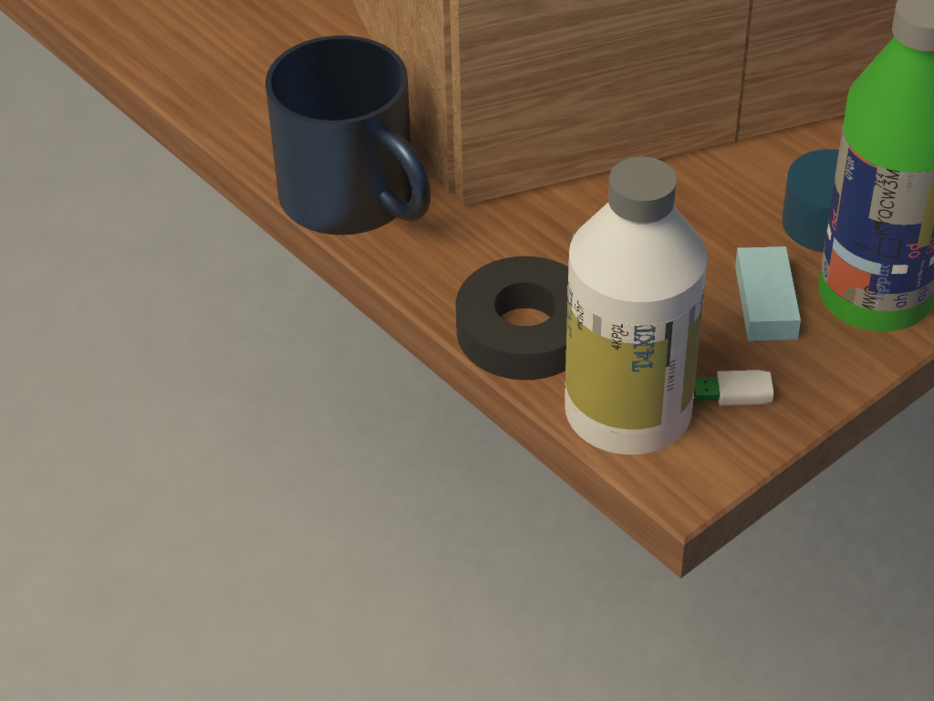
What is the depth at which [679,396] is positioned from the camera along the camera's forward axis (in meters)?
0.944

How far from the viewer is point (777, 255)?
3.406ft

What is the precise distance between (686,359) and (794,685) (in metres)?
1.035

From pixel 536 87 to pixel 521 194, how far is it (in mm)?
75

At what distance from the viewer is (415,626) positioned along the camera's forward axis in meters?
1.946

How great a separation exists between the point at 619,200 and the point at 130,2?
47.8cm

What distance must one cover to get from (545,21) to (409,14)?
10.1 cm

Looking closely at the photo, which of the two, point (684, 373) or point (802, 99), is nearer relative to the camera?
point (684, 373)

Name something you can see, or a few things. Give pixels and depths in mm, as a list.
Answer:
- block (767, 294): 1018 mm
- mug (344, 154): 1034 mm

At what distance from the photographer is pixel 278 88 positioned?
106.5 cm

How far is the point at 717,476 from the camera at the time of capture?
0.951 meters

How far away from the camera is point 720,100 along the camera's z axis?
3.593 feet

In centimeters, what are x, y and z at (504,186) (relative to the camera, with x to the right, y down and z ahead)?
(2.1, -9.1, 108.7)

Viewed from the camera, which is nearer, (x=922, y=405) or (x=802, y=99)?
(x=802, y=99)

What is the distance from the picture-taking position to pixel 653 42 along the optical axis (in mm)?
1049

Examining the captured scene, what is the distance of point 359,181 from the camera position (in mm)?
1050

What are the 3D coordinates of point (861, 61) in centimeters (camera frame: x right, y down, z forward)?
(22.3, -16.3, 111.0)
